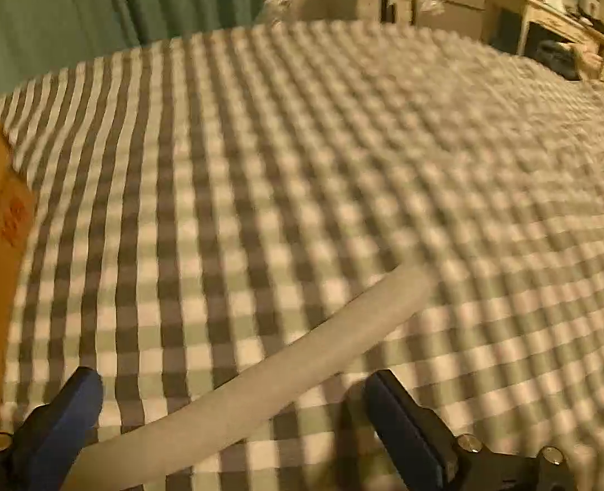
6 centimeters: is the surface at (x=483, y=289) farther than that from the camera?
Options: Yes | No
Yes
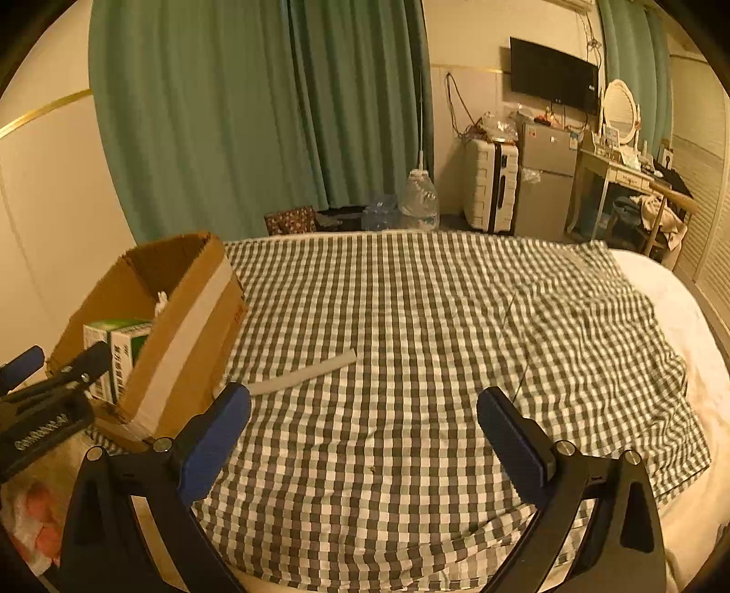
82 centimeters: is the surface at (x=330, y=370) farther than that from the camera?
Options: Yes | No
No
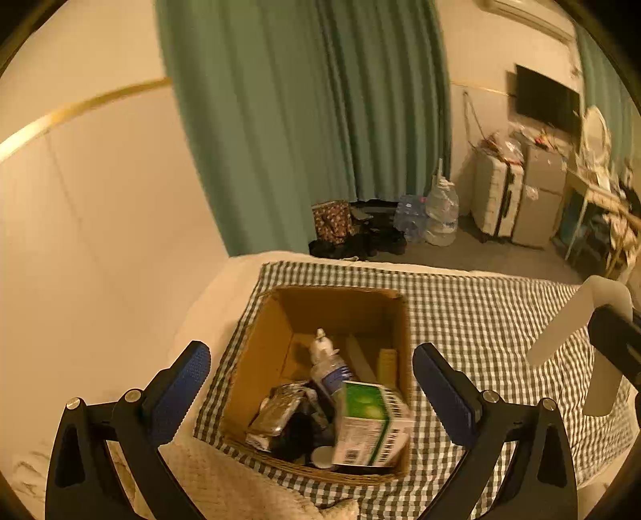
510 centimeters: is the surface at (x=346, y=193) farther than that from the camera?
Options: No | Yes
No
